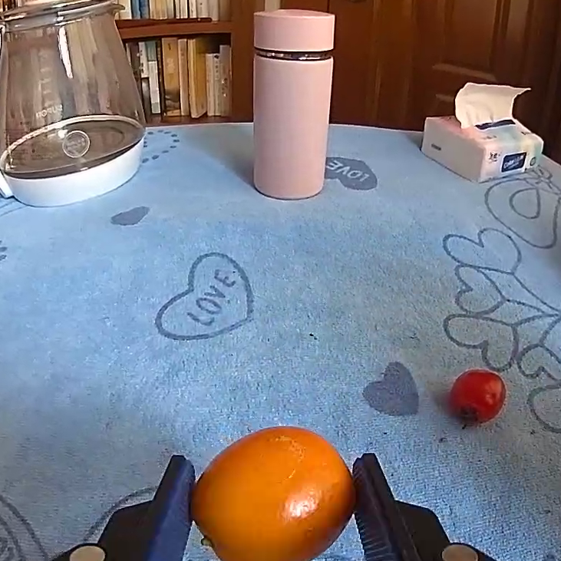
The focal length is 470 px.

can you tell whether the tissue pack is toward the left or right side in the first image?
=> Right.
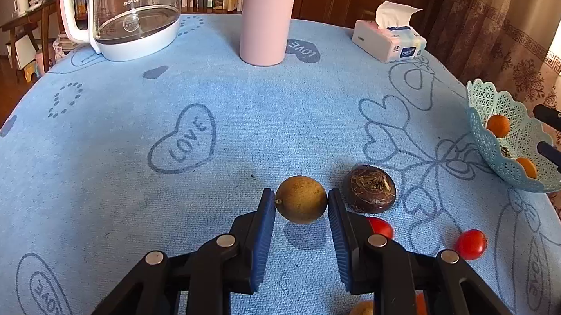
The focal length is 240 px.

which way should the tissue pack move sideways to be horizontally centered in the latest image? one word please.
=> Left.
